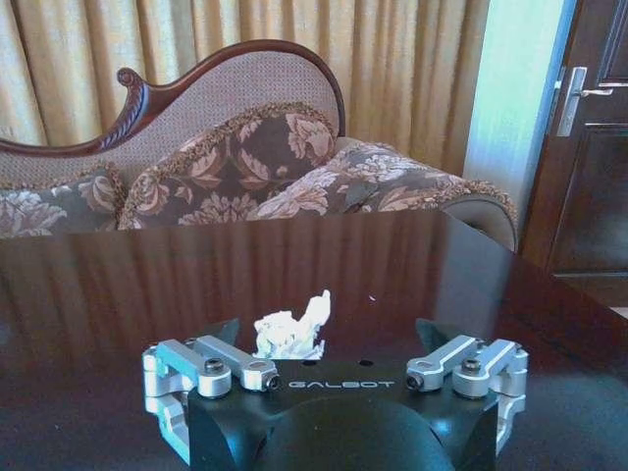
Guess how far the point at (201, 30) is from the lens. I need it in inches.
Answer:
72.0 inches, roughly.
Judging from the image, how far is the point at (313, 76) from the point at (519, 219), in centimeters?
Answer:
About 105.3 centimeters, straight-line.
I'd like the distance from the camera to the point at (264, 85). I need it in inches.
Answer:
Its depth is about 55.9 inches.
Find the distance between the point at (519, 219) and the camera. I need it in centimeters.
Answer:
Estimated at 163.9 centimeters.
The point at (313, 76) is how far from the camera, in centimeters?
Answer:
148.3 centimeters or so.
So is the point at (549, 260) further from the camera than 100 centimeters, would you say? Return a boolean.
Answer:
True
